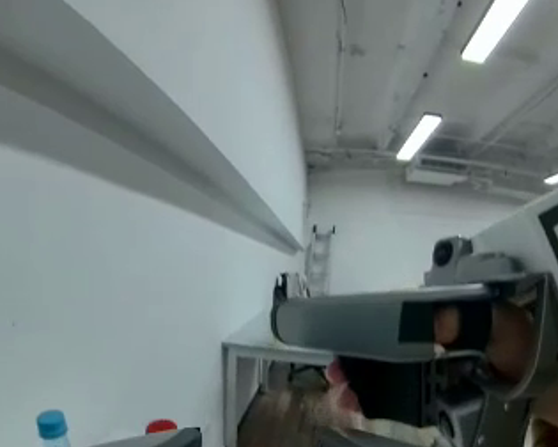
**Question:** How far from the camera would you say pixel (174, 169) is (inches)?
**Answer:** Estimated at 32.6 in.

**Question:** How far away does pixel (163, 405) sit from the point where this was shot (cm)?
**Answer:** The camera is 65.1 cm from pixel (163, 405).

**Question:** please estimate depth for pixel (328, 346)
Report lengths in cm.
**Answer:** 11.5 cm or so.

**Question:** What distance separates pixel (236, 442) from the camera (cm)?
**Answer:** Approximately 129.3 cm.

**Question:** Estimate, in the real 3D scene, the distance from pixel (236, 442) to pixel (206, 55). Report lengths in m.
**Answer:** approx 1.918 m

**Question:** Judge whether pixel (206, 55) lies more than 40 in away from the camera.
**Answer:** No.

